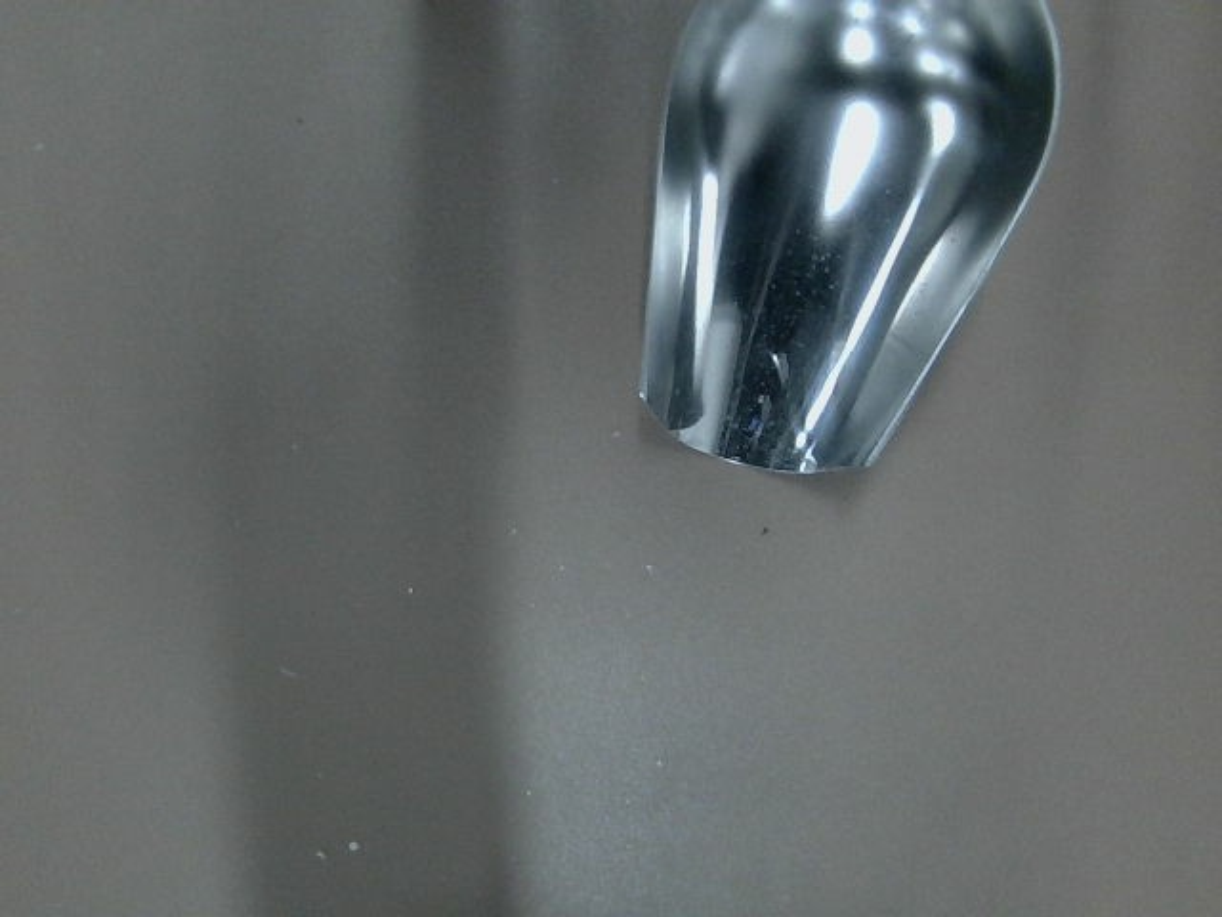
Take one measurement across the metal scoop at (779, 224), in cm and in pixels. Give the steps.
True span ≈ 9.1 cm
Edge pixels: (657, 213), (1001, 244)
Apparent span = √((1001 − 657)² + (244 − 213)²) = 345 px
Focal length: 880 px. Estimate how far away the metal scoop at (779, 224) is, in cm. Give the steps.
Distance from the camera = focal length × true span / apparent span = 880 × 9.1 / 345 = 23.2 cm
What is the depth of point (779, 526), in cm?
27.4
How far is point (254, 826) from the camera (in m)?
0.286
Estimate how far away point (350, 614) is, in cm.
27.8
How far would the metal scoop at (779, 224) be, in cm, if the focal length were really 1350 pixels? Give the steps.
Distance from the camera = focal length × true span / apparent span = 1350 × 9.1 / 345 = 35.6 cm
